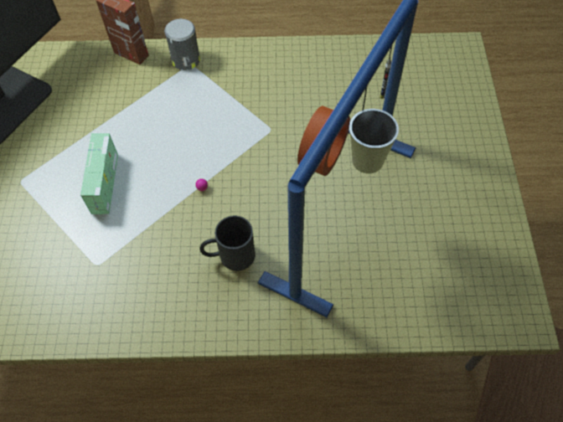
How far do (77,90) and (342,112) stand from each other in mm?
864

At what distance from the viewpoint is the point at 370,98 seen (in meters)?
1.52

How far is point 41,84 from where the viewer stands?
5.073 ft

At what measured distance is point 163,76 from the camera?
1.57 meters

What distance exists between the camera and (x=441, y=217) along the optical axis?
1.34 m

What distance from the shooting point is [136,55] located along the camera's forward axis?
156.0cm

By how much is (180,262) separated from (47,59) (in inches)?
28.07

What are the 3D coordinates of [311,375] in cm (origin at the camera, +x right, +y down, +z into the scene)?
(10.2, 56.5, 209.5)

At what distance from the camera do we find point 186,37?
1.48m

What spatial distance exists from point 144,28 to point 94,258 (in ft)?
5.64

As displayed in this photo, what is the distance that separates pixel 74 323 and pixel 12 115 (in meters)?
0.58

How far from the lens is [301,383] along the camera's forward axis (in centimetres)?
208.3

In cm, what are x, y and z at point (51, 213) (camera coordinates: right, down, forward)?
(-51.2, 0.5, 136.4)

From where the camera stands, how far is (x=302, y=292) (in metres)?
1.25

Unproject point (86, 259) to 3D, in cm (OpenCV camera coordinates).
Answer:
(-41.5, 10.4, 130.4)

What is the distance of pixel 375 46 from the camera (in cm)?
102.4

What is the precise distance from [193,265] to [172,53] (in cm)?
57.0
